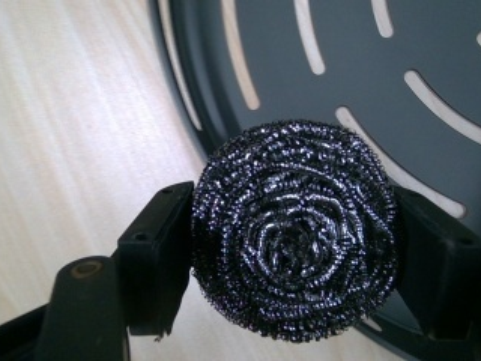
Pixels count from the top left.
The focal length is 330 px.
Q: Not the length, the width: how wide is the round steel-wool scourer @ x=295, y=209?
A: 4.5 cm
